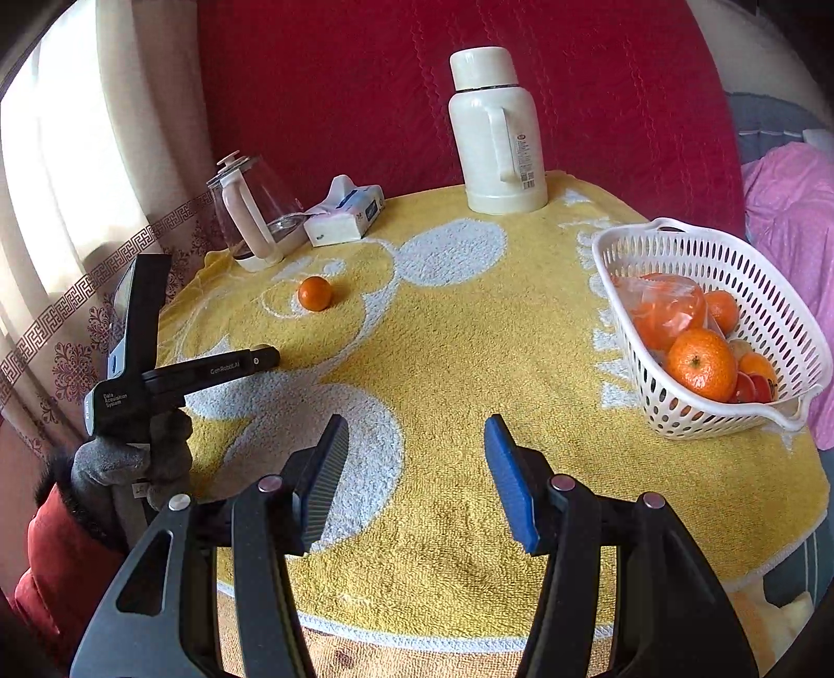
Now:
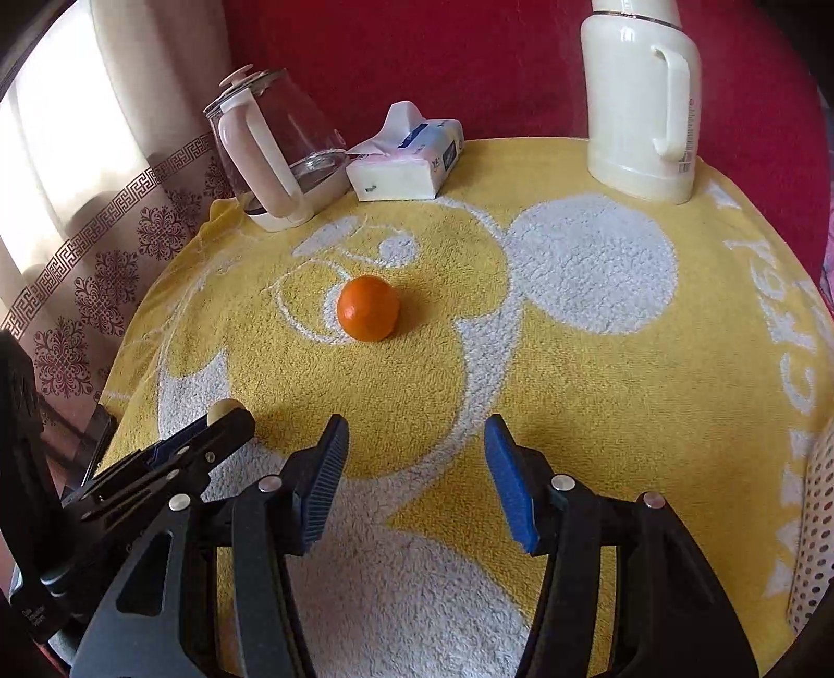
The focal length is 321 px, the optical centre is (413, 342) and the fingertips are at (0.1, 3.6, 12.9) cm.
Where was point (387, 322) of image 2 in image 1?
[325, 299]
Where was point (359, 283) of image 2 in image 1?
[310, 280]
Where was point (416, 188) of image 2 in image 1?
[348, 233]
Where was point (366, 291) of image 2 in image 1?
[314, 283]
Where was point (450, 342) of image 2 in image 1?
[358, 304]
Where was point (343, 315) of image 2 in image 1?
[301, 296]
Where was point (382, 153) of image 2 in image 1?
[326, 212]
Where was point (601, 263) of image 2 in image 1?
[450, 253]
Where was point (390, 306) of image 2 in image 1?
[327, 291]
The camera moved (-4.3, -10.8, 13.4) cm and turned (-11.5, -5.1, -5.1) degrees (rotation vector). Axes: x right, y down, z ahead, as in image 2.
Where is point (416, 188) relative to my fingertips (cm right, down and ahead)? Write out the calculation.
Match in image 1: (348, 233)
Lens distortion: too large to triangulate
Estimated depth ≈ 28.7 cm
Right of the camera ≈ 0.3 cm
Down from the camera ≈ -15.0 cm
Offset = (right, down, depth) - fingertips = (0.3, -15.0, 28.7) - (0.1, 3.6, 12.9) = (0.2, -18.6, 15.8) cm
Is that point where the fingertips would close? no
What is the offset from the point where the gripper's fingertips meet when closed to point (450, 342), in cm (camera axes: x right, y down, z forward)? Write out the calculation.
Match in image 1: (358, 304)
Lens distortion: small
With the camera's turn undone = (358, 304) rotated by (11.5, 5.1, 5.1) degrees = (392, 233)
Disparity in y = 233 - 342 = -109 px
Pixels from centre = 233 - 342 = -109 px
Depth = (focal length · move down - pixels from centre · move ahead) / disparity = (321 · (-10.8) - (-109) · 13.4) / (-109) = (-3466.8 - (-1460.6)) / (-109) = -2006.2 / (-109) = 18.4 cm
Right of the camera = (x - centre x) · depth / focal length = (450 - 413) · 18.4 / 321 = 2.1 cm
Down from the camera = (y - centre y) · depth / focal length = (342 - 342) · 18.4 / 321 = 0.0 cm
Offset = (right, down, depth) - fingertips = (2.1, 0.0, 18.4) - (0.1, 3.6, 12.9) = (2.0, -3.6, 5.5) cm
Is that point where the fingertips would close? no
